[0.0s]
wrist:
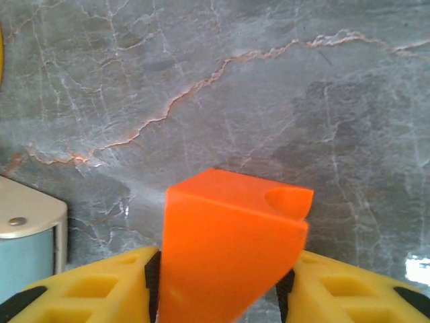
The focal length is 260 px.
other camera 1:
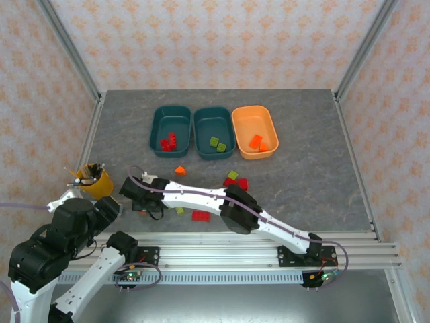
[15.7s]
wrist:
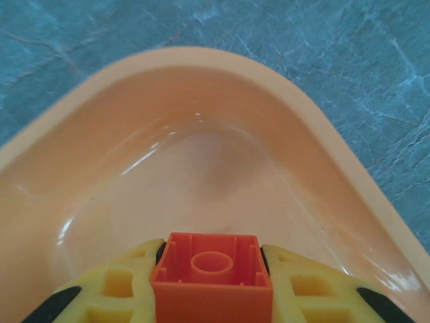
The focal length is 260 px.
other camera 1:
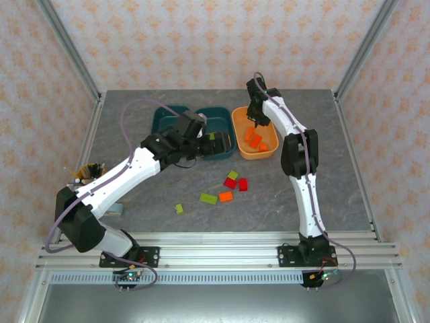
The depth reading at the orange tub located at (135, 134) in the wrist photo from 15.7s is 12.8 cm.
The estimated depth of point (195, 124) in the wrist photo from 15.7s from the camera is 13.4 cm.
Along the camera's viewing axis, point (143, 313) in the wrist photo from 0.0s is 7.5 cm out.
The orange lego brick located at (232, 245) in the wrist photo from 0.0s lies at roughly 6.7 cm from the camera.
